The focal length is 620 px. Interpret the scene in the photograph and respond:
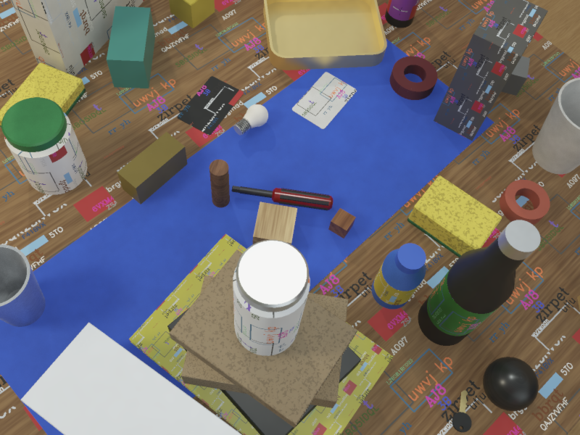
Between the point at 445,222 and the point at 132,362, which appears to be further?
the point at 445,222

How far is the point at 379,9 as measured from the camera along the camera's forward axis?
3.110 ft

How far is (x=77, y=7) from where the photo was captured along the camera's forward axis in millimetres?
785

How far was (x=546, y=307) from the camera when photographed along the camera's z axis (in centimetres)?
74.1

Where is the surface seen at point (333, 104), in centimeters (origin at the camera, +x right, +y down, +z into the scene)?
(6.1, -15.7, 85.6)

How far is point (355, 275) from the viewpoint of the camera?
0.74 metres

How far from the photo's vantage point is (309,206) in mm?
768

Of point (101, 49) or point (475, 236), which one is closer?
point (475, 236)

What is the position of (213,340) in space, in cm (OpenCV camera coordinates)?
(-7.5, 12.0, 60.2)

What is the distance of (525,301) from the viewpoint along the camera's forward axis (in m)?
0.74

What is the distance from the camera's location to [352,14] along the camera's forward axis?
0.93 metres

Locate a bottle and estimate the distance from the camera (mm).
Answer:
[399, 276], 657 mm

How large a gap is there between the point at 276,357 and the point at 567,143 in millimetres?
454

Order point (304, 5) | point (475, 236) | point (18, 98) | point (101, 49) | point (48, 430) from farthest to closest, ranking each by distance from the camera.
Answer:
point (304, 5) > point (101, 49) > point (18, 98) > point (475, 236) > point (48, 430)

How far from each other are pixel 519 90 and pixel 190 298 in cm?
55.7

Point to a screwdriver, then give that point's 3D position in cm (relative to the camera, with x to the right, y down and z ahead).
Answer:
(291, 197), at (0.1, -2.5, 76.3)

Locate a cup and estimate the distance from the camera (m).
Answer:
(11, 283), 0.687 m

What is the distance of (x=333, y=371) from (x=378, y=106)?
402mm

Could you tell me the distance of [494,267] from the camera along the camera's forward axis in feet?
1.81

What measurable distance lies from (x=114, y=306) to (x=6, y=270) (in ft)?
0.40

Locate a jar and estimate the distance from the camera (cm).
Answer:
(44, 145), 67.4 cm
